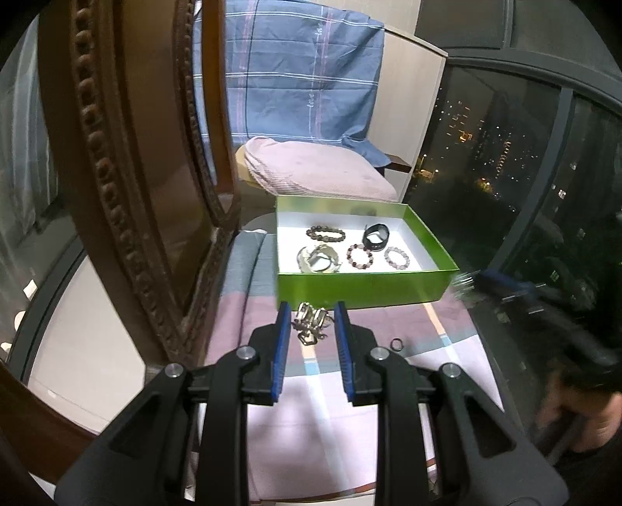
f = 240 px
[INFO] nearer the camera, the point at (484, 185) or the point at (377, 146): The point at (484, 185).
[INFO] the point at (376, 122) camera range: 1043 mm.
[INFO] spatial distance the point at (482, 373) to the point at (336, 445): 241 mm.
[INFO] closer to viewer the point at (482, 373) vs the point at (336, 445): The point at (336, 445).
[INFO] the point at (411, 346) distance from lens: 292 mm.
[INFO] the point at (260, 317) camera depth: 301 mm.
